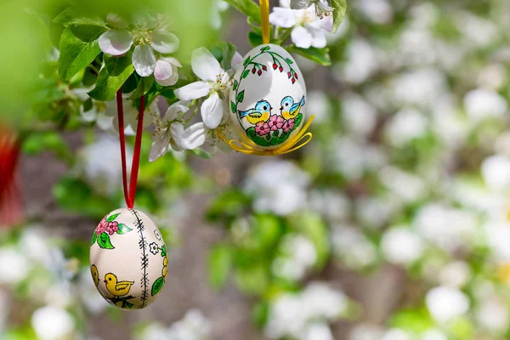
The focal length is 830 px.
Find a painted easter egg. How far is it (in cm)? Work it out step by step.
Position in the image: (268, 98)
Opposite edges: (266, 149), (269, 44)
Size in pixels = sqrt((269 - 266)^2 + (149 - 44)^2) = 105 px
True size ≈ 5.8 cm
Distance from the camera = focal length * true size / size in pixels = 830 * 5.8 / 105 = 45.8 cm
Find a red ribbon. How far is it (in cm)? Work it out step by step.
Position in the image: (137, 150)
Opposite edges: (121, 89), (131, 208)
Size in pixels = sqrt((131 - 121)^2 + (208 - 89)^2) = 119 px
True size ≈ 6.8 cm
Distance from the camera = focal length * true size / size in pixels = 830 * 6.8 / 119 = 47.4 cm
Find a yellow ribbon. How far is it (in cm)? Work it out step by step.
Position in the image: (277, 151)
Opposite edges: (232, 148), (311, 138)
Size in pixels = sqrt((311 - 232)^2 + (148 - 138)^2) = 80 px
True size ≈ 4.6 cm
Distance from the camera = focal length * true size / size in pixels = 830 * 4.6 / 80 = 47.7 cm
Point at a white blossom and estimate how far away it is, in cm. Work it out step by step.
Position in the image: (144, 48)
Opposite edges: (109, 22), (179, 66)
Size in pixels = sqrt((179 - 109)^2 + (66 - 22)^2) = 83 px
True size ≈ 4.4 cm
Distance from the camera = focal length * true size / size in pixels = 830 * 4.4 / 83 = 44.0 cm
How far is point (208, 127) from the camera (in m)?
0.47
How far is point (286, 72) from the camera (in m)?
0.46
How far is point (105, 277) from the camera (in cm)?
46.0
